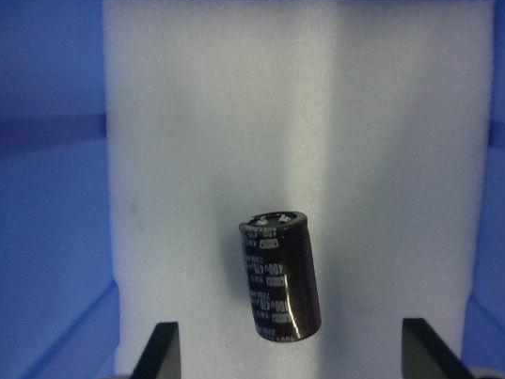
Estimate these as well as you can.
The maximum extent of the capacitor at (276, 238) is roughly 58 millimetres.
